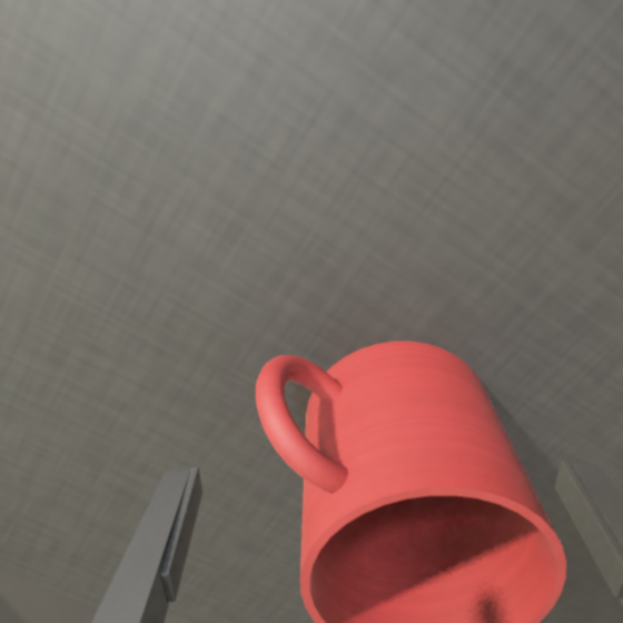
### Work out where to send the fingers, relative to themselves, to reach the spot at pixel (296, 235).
0.019 m to the left, 0.005 m up and 0.125 m forward

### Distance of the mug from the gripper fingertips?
0.073 m

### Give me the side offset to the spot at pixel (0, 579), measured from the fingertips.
0.194 m to the left

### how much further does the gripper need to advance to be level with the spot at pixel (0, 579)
0.126 m

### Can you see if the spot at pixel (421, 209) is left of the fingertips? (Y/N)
N

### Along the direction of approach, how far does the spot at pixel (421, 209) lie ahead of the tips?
0.125 m

